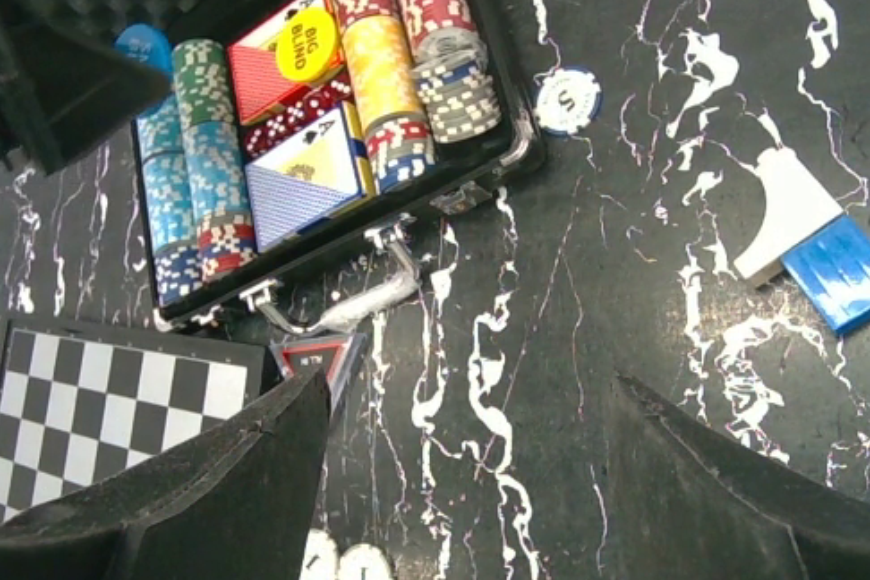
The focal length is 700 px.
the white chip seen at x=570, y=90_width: 0.036 meters
